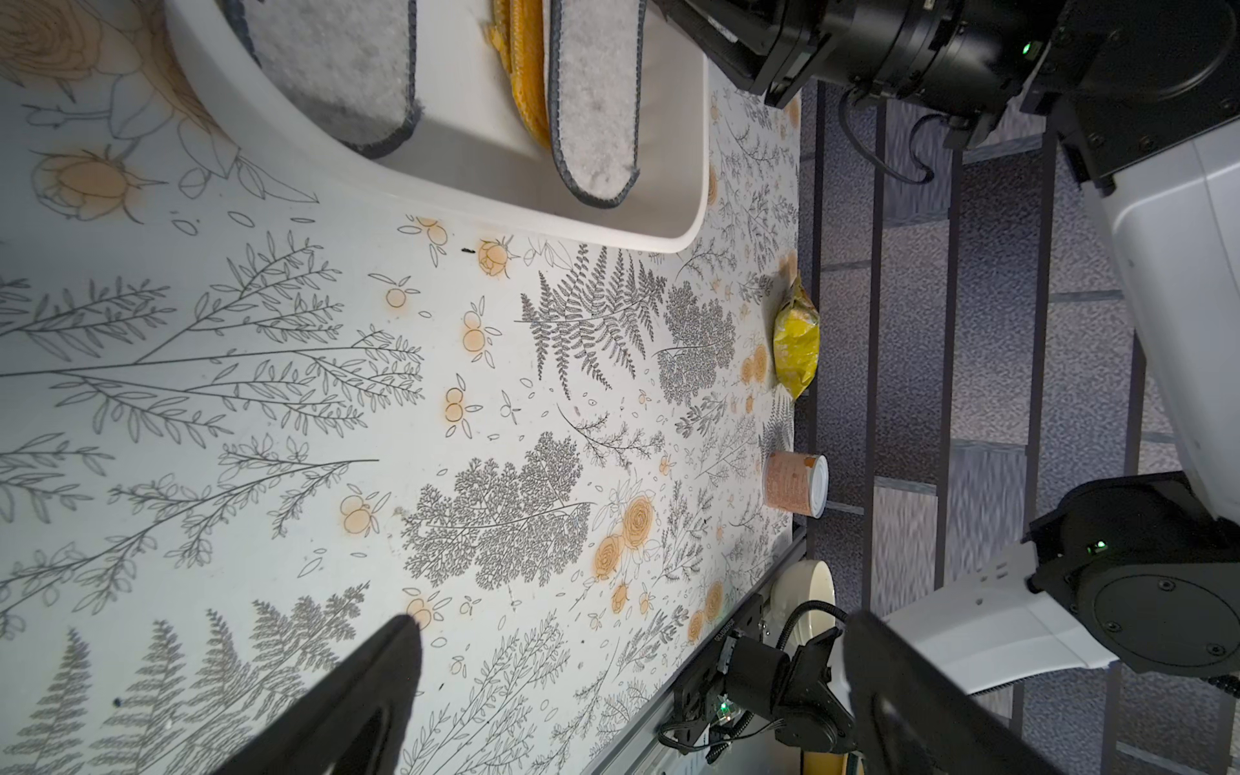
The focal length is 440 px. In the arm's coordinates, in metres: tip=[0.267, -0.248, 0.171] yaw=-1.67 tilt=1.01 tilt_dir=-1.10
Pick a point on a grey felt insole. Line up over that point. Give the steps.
Grey felt insole: pixel (596, 28)
Going straight down, the gripper lands at: (342, 513)
Offset right in the picture ~ 0.097 m
Offset up in the picture ~ 0.226 m
Picture right, in the arm's axes = (cos(yaw), sin(yaw)) = (cos(-1.67), sin(-1.67)) = (-0.099, -0.995)
Picture up, in the arm's axes = (-sin(yaw), cos(yaw)) = (0.995, -0.099)
Move = offset right * picture right + offset up * picture up = 0.097 * (-0.099, -0.995) + 0.226 * (0.995, -0.099) = (0.215, -0.119) m
Goal = tip + move = (0.267, -0.248) + (0.215, -0.119) = (0.482, -0.367) m
Length of the move = sqrt(0.215**2 + (-0.119)**2) = 0.246 m
Lined up before moving (within 0.02 m)? 0.246 >= 0.02, so no
